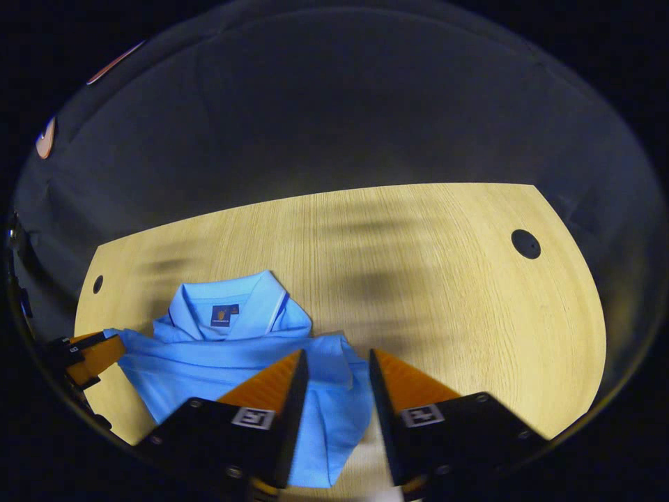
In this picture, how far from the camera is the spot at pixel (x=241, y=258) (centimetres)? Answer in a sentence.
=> The distance between the lens and the spot at pixel (x=241, y=258) is 29.2 centimetres.
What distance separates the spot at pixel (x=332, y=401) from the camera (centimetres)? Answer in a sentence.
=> The depth of the spot at pixel (x=332, y=401) is 16.4 centimetres.
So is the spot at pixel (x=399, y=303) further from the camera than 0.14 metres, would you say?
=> yes
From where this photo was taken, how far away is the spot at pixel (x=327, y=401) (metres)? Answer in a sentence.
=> Looking through the camera, the spot at pixel (x=327, y=401) is about 0.164 metres away.
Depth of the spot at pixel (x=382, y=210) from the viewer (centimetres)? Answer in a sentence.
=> The distance from the camera to the spot at pixel (x=382, y=210) is 31.0 centimetres.
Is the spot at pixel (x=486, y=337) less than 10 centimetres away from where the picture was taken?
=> no
